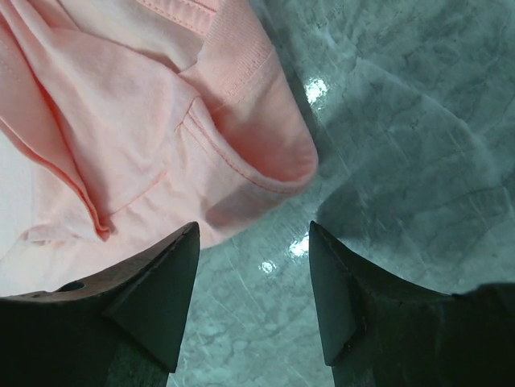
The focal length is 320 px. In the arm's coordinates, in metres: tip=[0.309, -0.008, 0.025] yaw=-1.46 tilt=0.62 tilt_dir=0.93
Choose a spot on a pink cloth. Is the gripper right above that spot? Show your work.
Pink cloth: pixel (150, 120)
Going straight down, the gripper lands at: (268, 215)
Error right in the picture ≈ -0.059 m
Error up in the picture ≈ 0.045 m
Picture right, in the arm's axes = (cos(yaw), sin(yaw)) = (cos(-1.46), sin(-1.46)) = (0.111, -0.994)
Picture up, in the arm's axes = (-sin(yaw), cos(yaw)) = (0.994, 0.111)
Move = error right × picture right + error up × picture up = -0.059 × (0.111, -0.994) + 0.045 × (0.994, 0.111) = (0.038, 0.064) m
New position = tip + move = (0.309, -0.008) + (0.038, 0.064) = (0.347, 0.056) m
Distance to move = √(0.038² + 0.064²) = 0.074 m
Lined up (within 0.02 m)? 0.074 ≥ 0.02, so no
